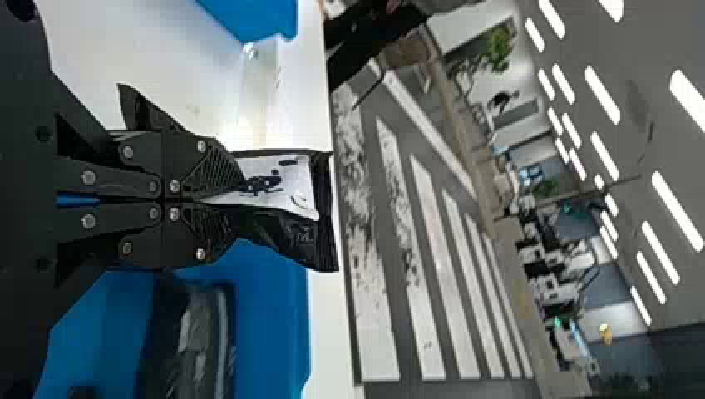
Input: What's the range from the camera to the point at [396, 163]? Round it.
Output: 344 cm
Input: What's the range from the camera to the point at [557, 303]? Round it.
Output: 665 cm
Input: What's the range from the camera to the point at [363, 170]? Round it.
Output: 269 cm
